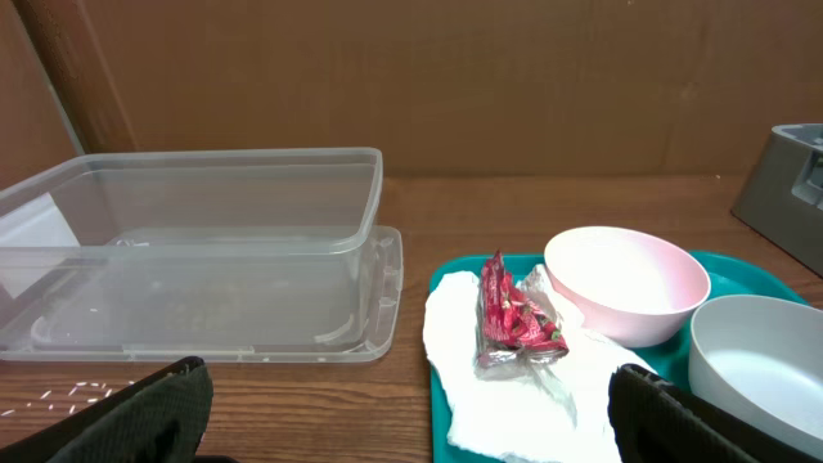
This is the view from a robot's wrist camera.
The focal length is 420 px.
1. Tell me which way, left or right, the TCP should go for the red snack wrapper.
Right.
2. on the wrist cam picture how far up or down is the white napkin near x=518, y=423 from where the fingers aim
Down 14.1 centimeters.
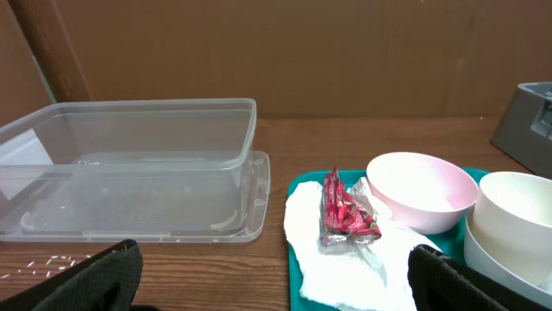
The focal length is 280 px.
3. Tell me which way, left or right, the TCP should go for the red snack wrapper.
Right.
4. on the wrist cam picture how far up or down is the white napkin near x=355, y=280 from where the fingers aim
Down 14.1 centimeters.
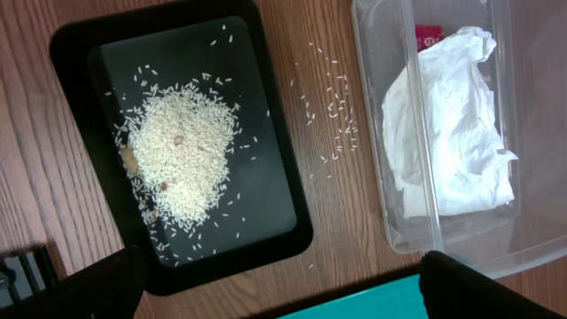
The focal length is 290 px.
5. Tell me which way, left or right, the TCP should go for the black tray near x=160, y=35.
Left.
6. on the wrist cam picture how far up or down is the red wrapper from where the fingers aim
Up 5.9 centimeters.
